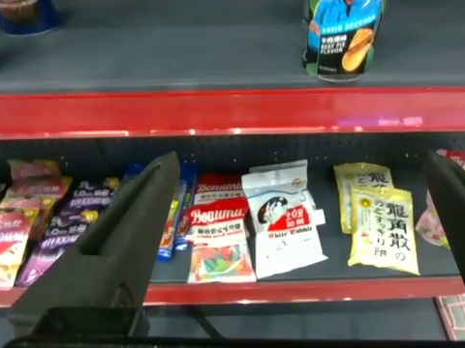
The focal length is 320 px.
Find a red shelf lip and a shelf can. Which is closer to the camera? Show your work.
Red shelf lip: pixel (360, 109), depth: about 29.2 cm
Shelf can: pixel (341, 20), depth: about 25.1 cm
Comparison: 25.1 < 29.2
Closer to the camera: shelf can
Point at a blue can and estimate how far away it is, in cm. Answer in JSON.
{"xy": [27, 17], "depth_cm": 36.2}
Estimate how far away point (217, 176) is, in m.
0.76
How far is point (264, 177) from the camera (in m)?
0.68
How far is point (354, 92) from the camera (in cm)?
28.6
